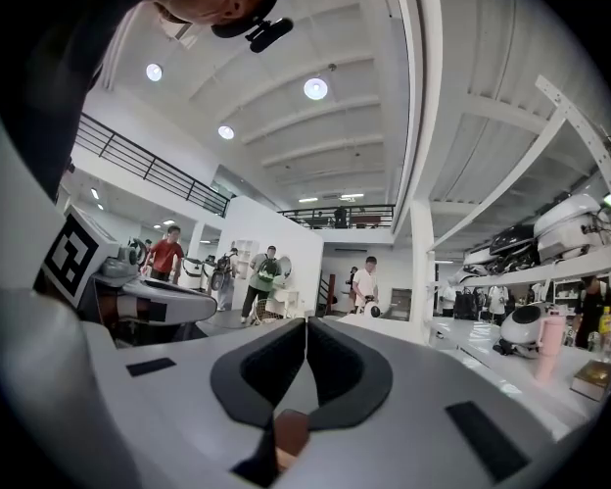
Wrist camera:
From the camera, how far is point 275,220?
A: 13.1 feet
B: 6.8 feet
A
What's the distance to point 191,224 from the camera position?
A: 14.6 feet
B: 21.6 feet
A
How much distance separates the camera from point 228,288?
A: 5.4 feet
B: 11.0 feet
B
